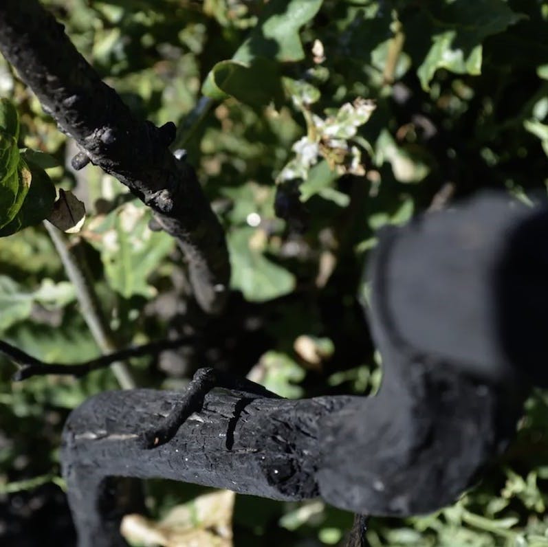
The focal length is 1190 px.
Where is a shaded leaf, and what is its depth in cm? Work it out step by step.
Position in the image: (130, 249)
Edges: (122, 205), (138, 294)
Apparent span = √((138 − 122)² + (294 − 205)²) = 90 px
Actual span ≈ 5.4 cm
Depth = focal length × actual span / apparent span = 1190 × 5.4 / 90 = 71.4 cm
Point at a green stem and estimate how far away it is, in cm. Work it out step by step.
Position in the image: (89, 303)
Edges: (46, 220), (128, 388)
Apparent span = √((128 − 46)² + (388 − 220)²) = 187 px
Actual span ≈ 10.8 cm
Depth = focal length × actual span / apparent span = 1190 × 10.8 / 187 = 68.7 cm
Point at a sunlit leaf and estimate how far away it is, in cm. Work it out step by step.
Position in the image: (187, 524)
Edges: (124, 535), (231, 516)
Apparent span = √((231 − 124)² + (535 − 516)²) = 109 px
Actual span ≈ 6.7 cm
Depth = focal length × actual span / apparent span = 1190 × 6.7 / 109 = 73.1 cm
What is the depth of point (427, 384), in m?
0.42
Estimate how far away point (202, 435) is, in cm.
52.6
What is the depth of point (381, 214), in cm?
74.5
